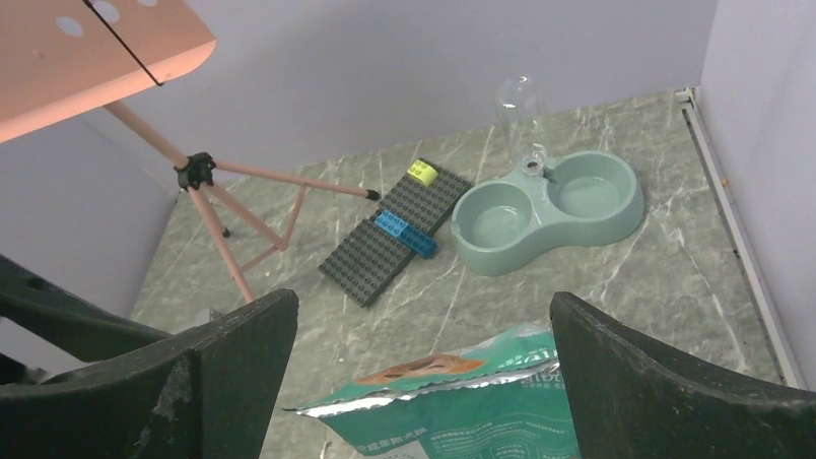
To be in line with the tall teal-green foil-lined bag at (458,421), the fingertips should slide two centimetres to the right.
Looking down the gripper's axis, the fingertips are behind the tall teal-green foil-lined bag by two centimetres.
